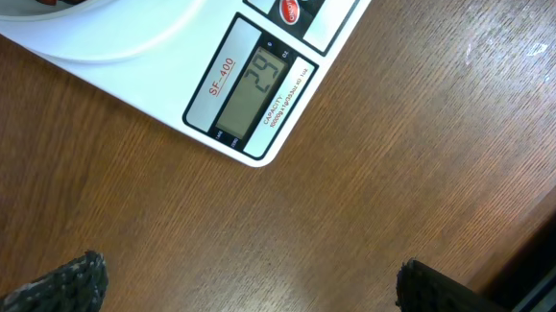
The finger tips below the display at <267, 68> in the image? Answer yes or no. Yes.
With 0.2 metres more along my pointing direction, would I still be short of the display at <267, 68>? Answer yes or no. No.
